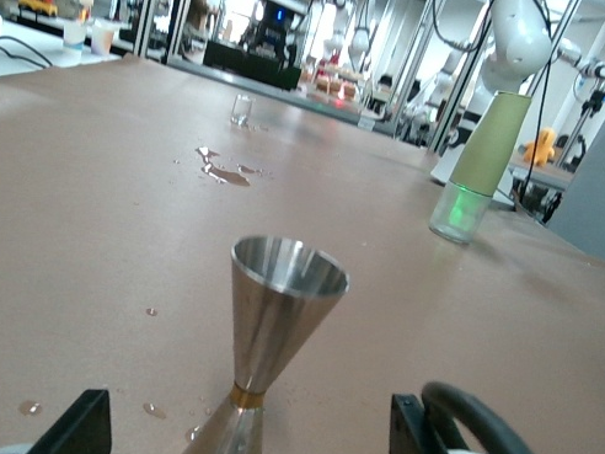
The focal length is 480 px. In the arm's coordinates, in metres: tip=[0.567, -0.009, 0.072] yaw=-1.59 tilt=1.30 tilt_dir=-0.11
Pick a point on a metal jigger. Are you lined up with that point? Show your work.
Metal jigger: pixel (263, 373)
Where the gripper would land if lowered straight down: below the image
Offset right in the image ≈ 0.005 m
Offset up in the image ≈ 0.024 m
Image right, in the arm's axes = (cos(yaw), sin(yaw)) = (cos(-1.59), sin(-1.59)) = (-0.019, -1.000)
Image up, in the arm's axes = (-sin(yaw), cos(yaw)) = (1.000, -0.019)
Move = offset right × image right + offset up × image up = 0.005 × (-0.019, -1.000) + 0.024 × (1.000, -0.019) = (0.024, -0.005) m
Goal = tip + move = (0.567, -0.009) + (0.024, -0.005) = (0.591, -0.014) m
Distance to move = √(0.024² + (-0.005)²) = 0.025 m
Lined up (within 0.02 m)? 0.025 ≥ 0.02, so no
